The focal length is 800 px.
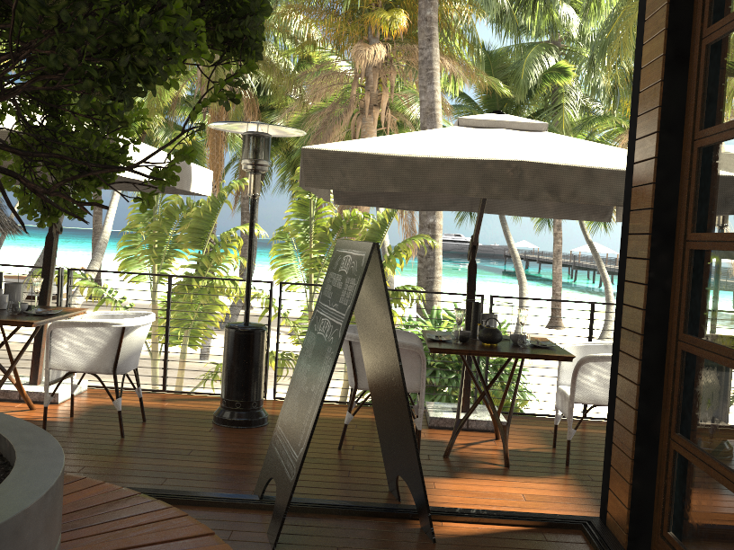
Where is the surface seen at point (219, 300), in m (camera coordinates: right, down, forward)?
(-2.08, 0.36, 11.33)

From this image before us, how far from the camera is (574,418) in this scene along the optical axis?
6.62 m

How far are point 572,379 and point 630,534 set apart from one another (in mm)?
1547

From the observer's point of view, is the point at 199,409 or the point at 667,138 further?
the point at 199,409

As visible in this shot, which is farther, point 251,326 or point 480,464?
point 251,326

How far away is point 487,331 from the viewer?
5.25 meters

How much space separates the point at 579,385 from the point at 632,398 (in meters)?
1.46

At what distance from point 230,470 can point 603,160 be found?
278cm

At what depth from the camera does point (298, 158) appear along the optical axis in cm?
3254

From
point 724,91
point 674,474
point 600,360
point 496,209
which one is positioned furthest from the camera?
point 496,209

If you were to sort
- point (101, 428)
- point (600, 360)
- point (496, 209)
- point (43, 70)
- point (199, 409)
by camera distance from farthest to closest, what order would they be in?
point (496, 209), point (199, 409), point (101, 428), point (600, 360), point (43, 70)

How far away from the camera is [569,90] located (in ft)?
107

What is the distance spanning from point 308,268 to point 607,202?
28.3 ft

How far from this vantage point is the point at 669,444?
3599 mm

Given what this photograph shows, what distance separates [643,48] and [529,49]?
30198 millimetres

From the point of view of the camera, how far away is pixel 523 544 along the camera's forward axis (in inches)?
149

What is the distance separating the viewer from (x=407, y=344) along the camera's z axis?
16.8 ft

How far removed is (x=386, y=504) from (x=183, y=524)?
191 centimetres

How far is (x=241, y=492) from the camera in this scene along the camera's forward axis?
4317 mm

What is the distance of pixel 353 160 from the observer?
168 inches

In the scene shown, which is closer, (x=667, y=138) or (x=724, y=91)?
(x=724, y=91)

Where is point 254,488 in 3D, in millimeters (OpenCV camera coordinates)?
(-617, 1168, 4388)

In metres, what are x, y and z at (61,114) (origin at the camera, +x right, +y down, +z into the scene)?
(-0.99, -0.52, 2.60)
